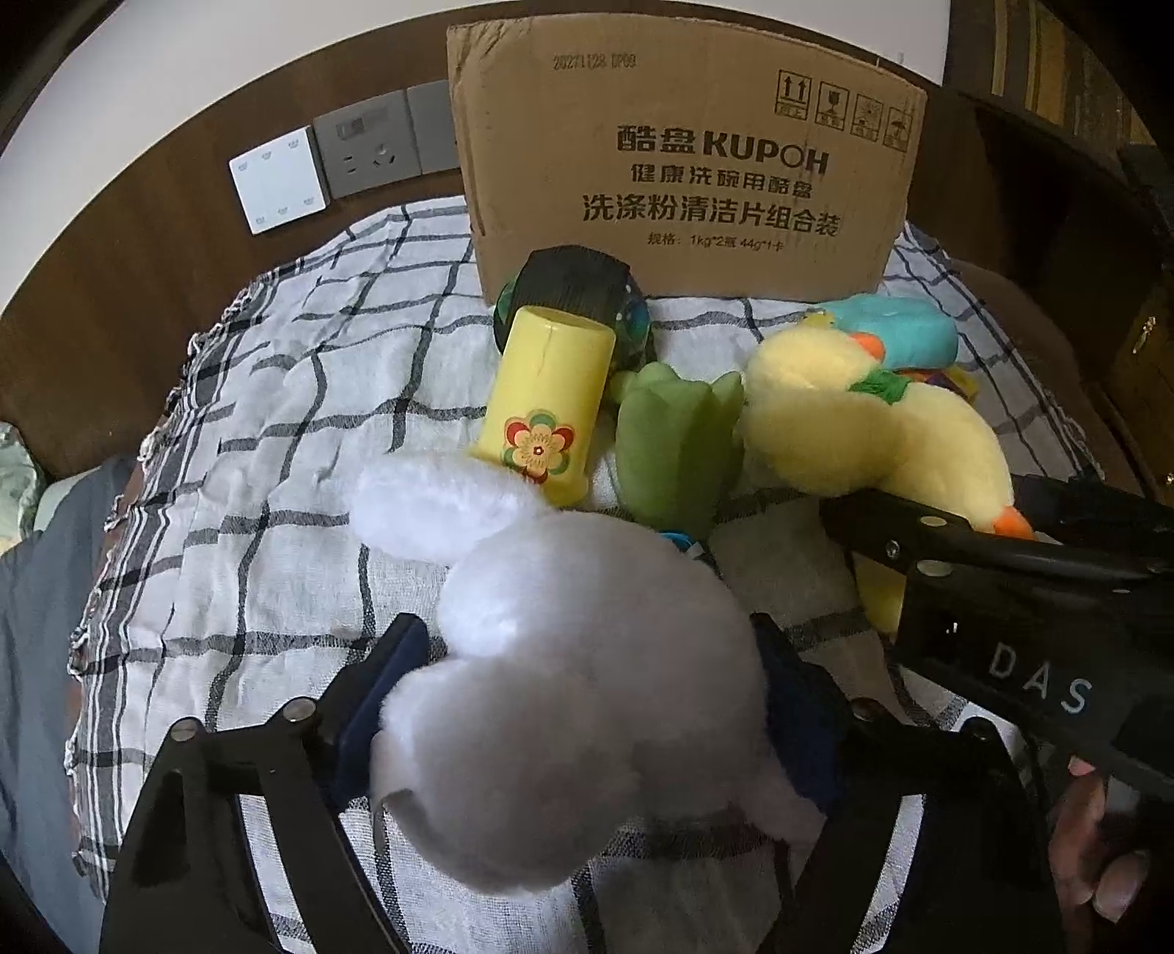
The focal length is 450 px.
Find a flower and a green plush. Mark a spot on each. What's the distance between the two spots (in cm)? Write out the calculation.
Flower: pixel (536, 448), depth ~ 12.9 cm
Green plush: pixel (679, 452), depth ~ 11.2 cm
Difference across the image ~ 3.8 cm
Depth difference = 12.9 - 11.2 = 1.7 cm
Straight-line distance = sqrt(difference across the image**2 + depth difference**2) = sqrt(3.8**2 + 1.7**2) = 4.2 cm
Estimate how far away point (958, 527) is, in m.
0.073
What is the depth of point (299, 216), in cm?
28.8
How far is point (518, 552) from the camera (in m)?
0.089
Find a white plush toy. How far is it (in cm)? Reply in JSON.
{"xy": [596, 690], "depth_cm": 7.1}
